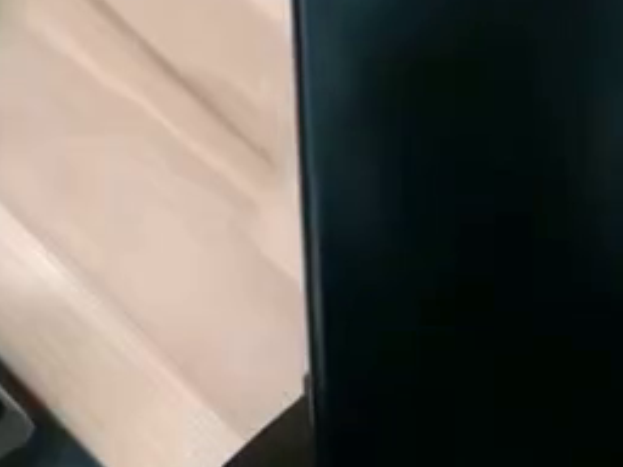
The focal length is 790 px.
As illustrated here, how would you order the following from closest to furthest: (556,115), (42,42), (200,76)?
(556,115) < (200,76) < (42,42)

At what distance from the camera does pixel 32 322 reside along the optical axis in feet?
0.804

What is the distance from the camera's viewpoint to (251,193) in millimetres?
200

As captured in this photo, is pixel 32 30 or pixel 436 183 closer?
pixel 436 183

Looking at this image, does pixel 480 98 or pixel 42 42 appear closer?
pixel 480 98

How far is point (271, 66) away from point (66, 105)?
0.065 m

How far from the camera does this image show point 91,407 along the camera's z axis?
0.787ft

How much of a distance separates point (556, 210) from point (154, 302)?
0.568ft

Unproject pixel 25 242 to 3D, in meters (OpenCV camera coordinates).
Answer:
(-0.084, 0.003, 0.240)

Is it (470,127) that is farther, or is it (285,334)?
(285,334)

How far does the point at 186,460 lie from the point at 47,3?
131 mm

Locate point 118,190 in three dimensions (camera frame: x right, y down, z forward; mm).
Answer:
(-52, -11, 220)

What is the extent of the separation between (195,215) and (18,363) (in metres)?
0.086

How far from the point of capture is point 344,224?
6.4cm

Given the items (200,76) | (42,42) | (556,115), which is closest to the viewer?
(556,115)

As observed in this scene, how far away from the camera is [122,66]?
0.695 feet

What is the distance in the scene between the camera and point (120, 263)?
22.5 centimetres

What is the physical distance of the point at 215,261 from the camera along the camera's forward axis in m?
0.209

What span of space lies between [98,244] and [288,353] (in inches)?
2.55

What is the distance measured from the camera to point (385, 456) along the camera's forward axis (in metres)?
0.067

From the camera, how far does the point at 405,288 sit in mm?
64

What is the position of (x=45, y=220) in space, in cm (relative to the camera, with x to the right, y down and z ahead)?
(-7.6, -0.4, 23.5)
